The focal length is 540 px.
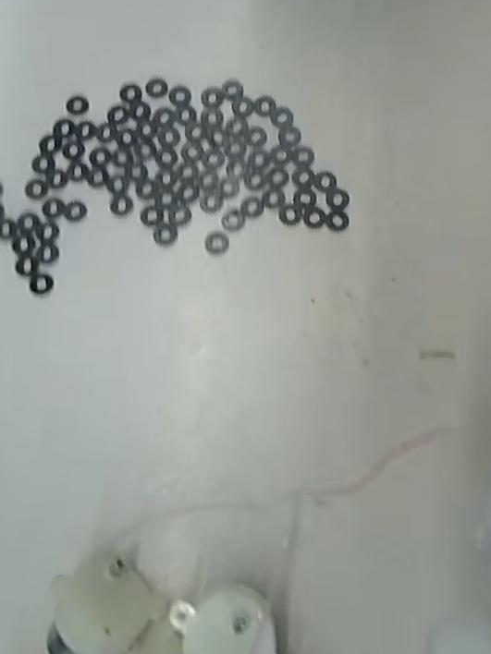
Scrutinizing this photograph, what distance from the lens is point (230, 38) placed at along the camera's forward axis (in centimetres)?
24.8

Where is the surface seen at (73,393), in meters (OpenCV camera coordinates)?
(-0.073, 0.024, 0.244)

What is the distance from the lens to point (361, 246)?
0.776 ft

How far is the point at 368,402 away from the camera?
0.233 m

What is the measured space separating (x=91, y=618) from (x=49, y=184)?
17.8 cm

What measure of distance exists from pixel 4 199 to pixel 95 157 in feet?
0.153

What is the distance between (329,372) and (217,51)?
163mm

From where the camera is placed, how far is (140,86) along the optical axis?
0.250m

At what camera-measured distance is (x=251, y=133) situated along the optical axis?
24.5 cm

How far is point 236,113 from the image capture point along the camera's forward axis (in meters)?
0.246

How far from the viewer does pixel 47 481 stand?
0.787 ft

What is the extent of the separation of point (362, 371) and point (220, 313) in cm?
6.7

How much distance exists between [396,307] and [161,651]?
158mm

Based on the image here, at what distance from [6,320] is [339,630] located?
0.192 m

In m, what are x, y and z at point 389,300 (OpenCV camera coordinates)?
(0.065, -0.015, 0.233)

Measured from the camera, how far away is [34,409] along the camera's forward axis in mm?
245

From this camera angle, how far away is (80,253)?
0.811 ft

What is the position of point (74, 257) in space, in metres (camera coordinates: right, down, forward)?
(-0.076, -0.036, 0.247)
